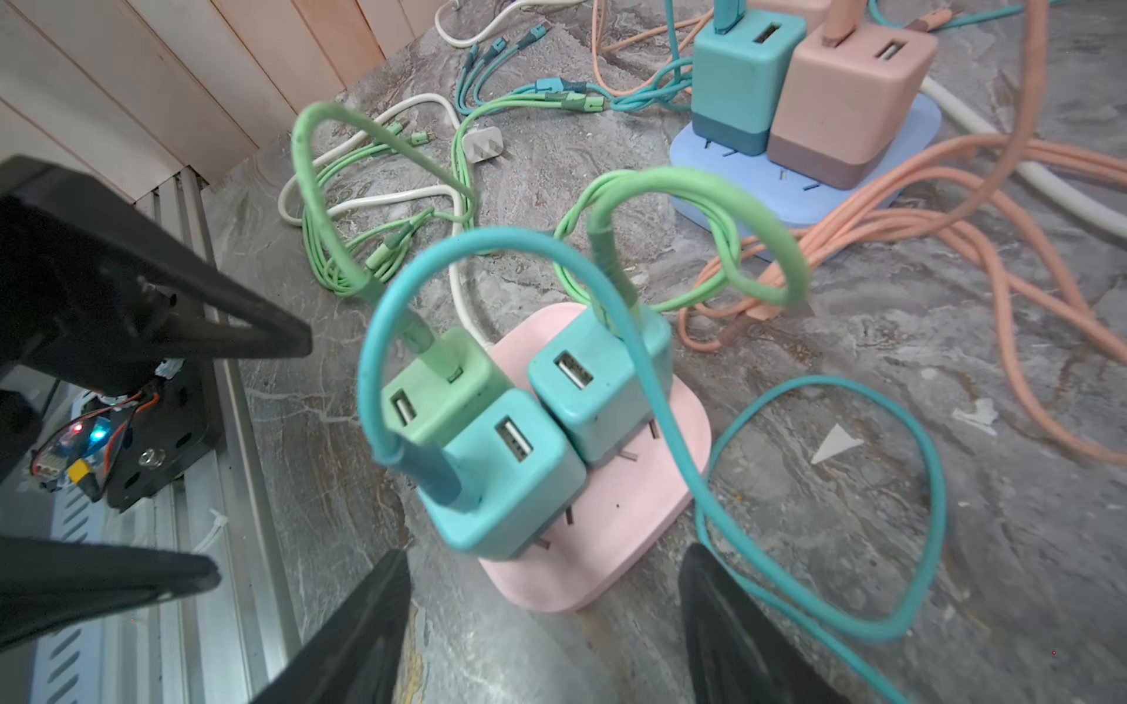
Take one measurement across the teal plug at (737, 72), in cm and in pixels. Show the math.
True size ≈ 4.0 cm
Opposite edges: (693, 57), (781, 88)
Apparent size = √((781 − 693)² + (88 − 57)²) = 93 px
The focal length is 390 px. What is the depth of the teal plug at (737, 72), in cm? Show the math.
Distance from the camera = focal length × true size / apparent size = 390 × 4.0 / 93 = 16.8 cm
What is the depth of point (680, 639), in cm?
13.7
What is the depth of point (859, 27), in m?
0.14
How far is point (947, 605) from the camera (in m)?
0.12
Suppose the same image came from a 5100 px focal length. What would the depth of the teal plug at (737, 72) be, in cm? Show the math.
Distance from the camera = focal length × true size / apparent size = 5100 × 4.0 / 93 = 219.4 cm
